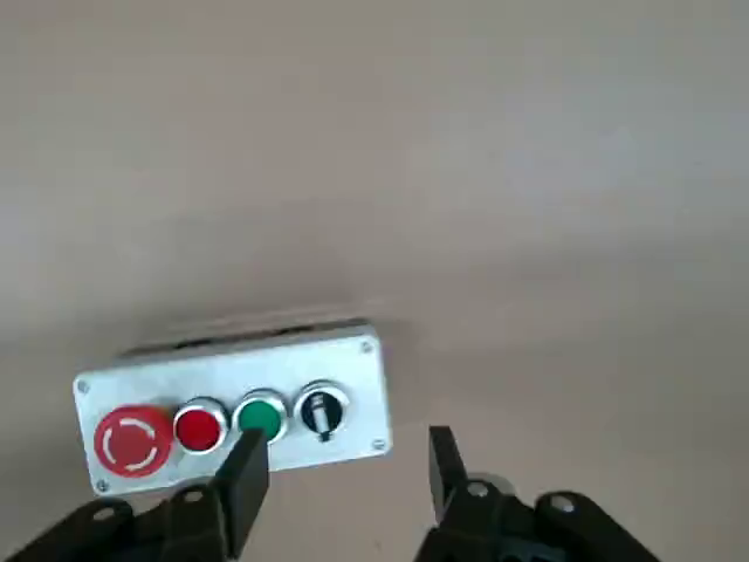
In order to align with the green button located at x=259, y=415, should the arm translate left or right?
Easy: left.

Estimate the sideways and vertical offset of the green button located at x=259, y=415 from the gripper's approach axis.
The gripper should go 5.5 cm to the left and 2.7 cm down.

